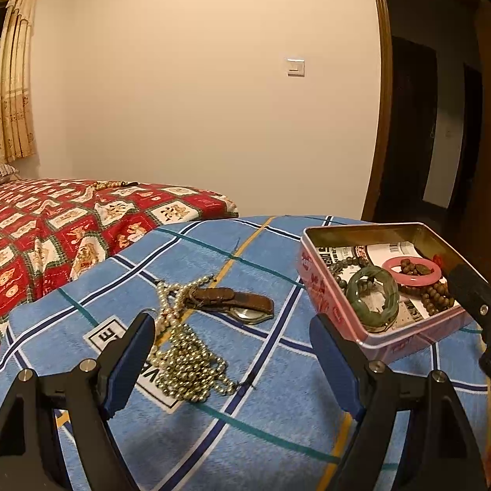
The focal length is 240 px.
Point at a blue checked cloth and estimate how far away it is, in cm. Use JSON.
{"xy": [282, 433], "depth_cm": 11.8}
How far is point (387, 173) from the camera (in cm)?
224.4
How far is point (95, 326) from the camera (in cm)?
17.6
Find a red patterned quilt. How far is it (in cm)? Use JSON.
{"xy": [27, 237], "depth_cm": 31.4}
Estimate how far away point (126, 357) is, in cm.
7.8
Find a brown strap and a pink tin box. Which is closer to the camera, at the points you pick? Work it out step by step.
Brown strap: pixel (214, 299), depth ≈ 20.9 cm
Pink tin box: pixel (392, 345), depth ≈ 13.7 cm
Compare the depths: 13.7 < 20.9
Closer to the camera: pink tin box
